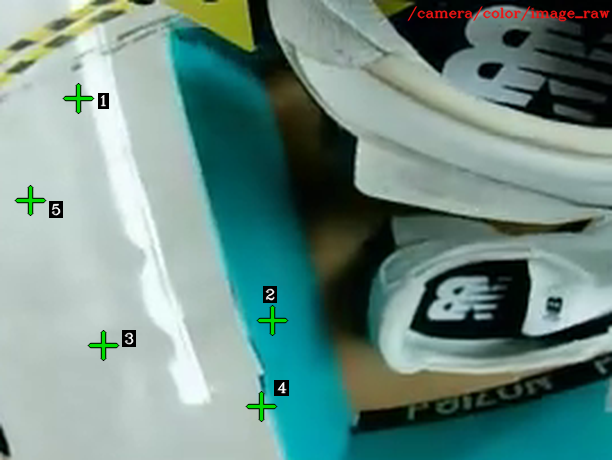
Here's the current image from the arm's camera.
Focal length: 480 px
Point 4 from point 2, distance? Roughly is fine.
About 4 feet.

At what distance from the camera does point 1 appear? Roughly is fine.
About 4 feet.

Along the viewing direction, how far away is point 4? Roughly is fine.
About 4 feet.

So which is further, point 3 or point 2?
Point 3.

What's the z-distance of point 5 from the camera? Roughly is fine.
About 4 feet.

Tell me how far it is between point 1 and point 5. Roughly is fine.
About 1 foot.

